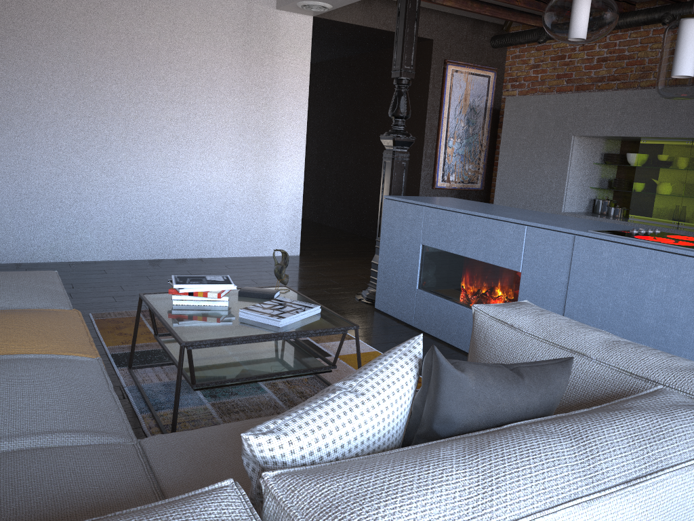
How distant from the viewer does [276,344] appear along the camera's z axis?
2890 mm

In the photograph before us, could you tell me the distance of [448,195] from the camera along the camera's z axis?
7.27 m

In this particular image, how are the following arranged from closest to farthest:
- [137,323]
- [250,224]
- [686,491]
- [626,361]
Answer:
[686,491], [626,361], [137,323], [250,224]

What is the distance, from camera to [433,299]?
3819 millimetres

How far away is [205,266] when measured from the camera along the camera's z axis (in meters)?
5.53

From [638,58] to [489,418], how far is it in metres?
5.72

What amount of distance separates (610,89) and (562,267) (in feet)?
12.9

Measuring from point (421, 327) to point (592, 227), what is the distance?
4.33 ft

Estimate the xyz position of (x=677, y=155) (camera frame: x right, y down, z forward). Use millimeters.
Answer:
(2808, -923, 5108)

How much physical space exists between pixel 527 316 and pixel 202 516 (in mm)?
1397

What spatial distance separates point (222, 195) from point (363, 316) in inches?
93.0

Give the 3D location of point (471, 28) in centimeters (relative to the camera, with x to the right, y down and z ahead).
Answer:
(144, -272, 695)

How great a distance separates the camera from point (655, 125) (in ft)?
16.1

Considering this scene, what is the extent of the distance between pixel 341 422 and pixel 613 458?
1.56ft

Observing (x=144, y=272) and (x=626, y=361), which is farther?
(x=144, y=272)

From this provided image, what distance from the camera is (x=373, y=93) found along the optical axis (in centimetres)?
784

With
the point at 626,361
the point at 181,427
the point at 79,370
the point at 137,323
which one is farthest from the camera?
the point at 137,323

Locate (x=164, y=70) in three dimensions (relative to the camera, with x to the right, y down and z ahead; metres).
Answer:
(-1.64, -1.74, 5.39)

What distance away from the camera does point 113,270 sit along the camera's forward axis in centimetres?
510

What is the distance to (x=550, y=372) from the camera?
134 cm

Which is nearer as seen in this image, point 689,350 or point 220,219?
point 689,350

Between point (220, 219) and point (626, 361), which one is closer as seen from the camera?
point (626, 361)

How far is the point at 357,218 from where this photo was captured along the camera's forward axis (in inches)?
326
